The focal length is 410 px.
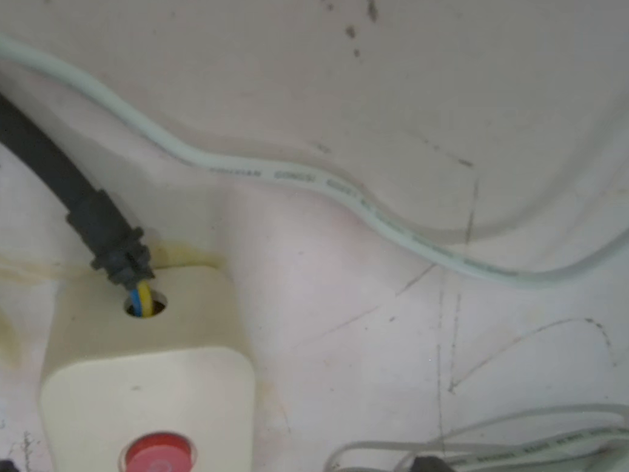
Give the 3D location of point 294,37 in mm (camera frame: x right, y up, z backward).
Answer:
(-5, 39, -88)

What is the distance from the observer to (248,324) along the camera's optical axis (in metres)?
0.115

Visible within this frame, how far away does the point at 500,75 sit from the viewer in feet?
0.363

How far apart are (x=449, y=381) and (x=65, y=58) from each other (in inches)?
5.72

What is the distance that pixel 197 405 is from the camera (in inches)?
3.53

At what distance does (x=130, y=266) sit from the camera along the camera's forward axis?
0.284ft

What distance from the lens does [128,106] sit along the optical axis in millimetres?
79

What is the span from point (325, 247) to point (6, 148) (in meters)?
0.078

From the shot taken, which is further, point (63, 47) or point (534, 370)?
point (534, 370)

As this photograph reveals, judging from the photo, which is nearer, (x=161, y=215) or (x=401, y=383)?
(x=161, y=215)

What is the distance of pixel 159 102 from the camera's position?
0.266 feet

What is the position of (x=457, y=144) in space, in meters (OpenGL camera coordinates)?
(0.034, 0.021, -0.114)

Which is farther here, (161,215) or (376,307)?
(376,307)

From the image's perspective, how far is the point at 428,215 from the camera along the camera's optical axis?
0.391 feet

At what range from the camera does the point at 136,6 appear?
0.241ft

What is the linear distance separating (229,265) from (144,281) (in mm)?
24

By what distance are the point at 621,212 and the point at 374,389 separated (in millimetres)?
87
